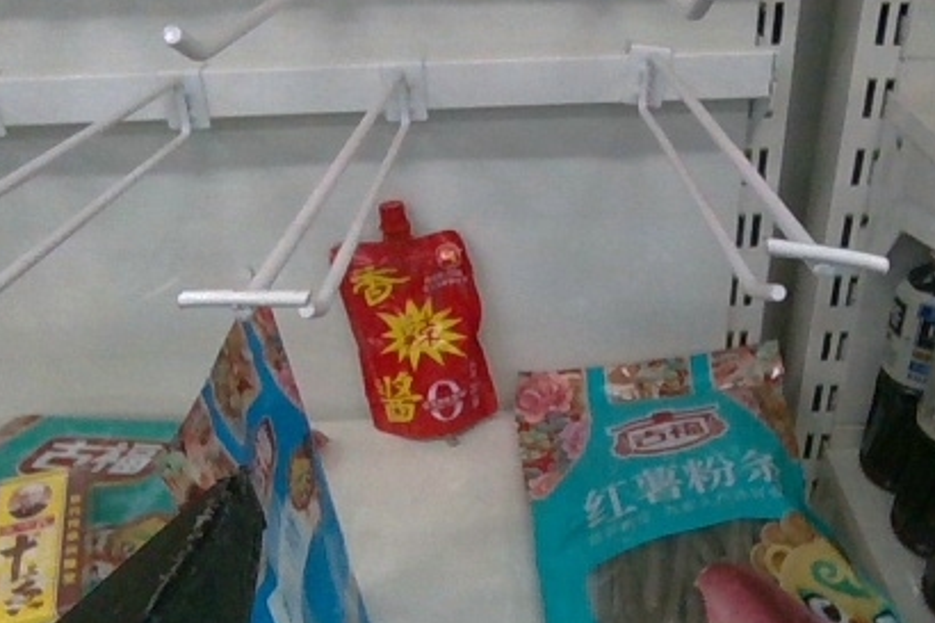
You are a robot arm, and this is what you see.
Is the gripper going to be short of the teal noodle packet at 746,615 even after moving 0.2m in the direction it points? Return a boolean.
true

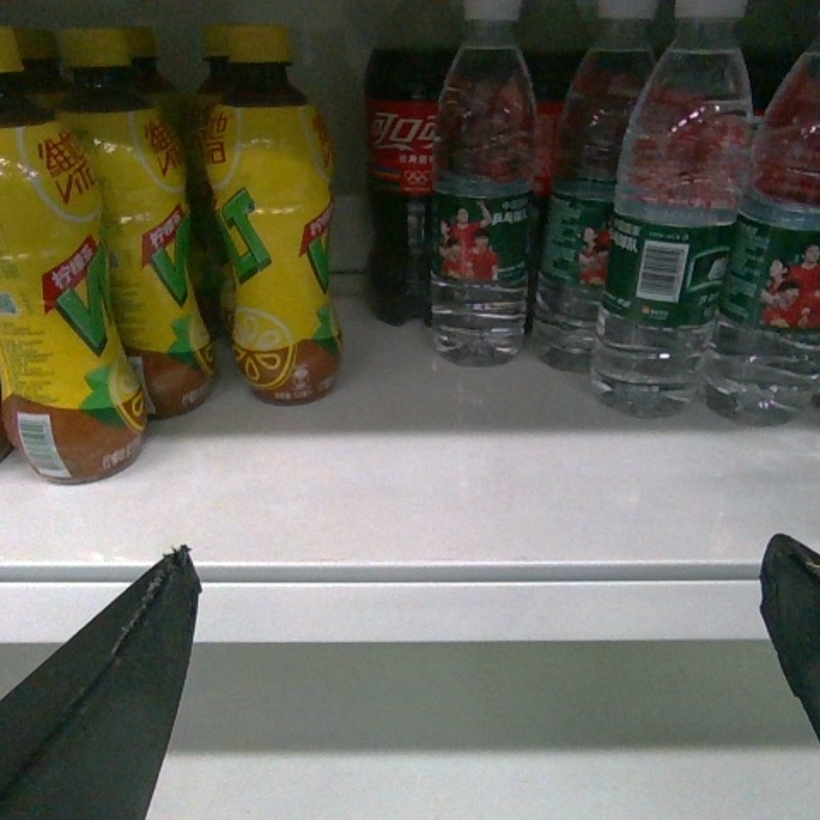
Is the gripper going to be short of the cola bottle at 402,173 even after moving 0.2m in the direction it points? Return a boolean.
true

